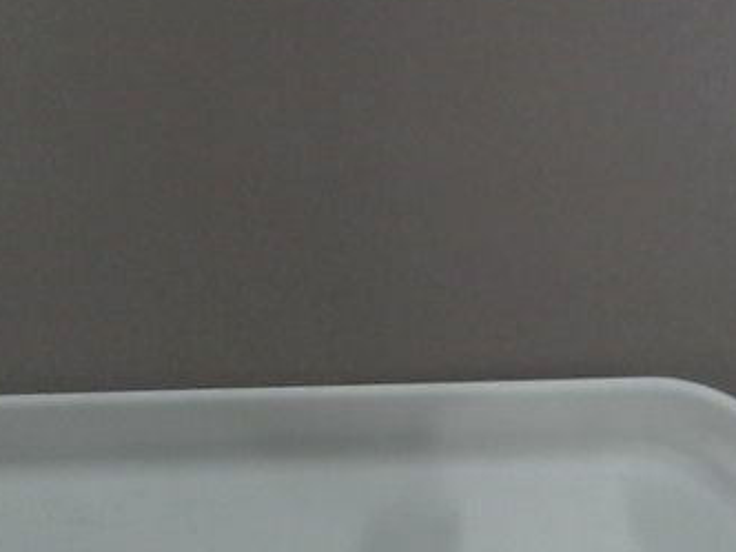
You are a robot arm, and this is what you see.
**Quick one: depth of the spot at pixel column 548, row 409?
[A] 41.9 cm
[B] 20.9 cm**
B

**What's the camera depth reading for the spot at pixel column 504, row 185?
[A] 50.4 cm
[B] 219.0 cm
[C] 105.1 cm
[D] 24.2 cm**
D

**Quick one: depth of the spot at pixel column 103, row 391?
[A] 22.5 cm
[B] 78.7 cm
[C] 42.1 cm
[D] 147.3 cm**
A

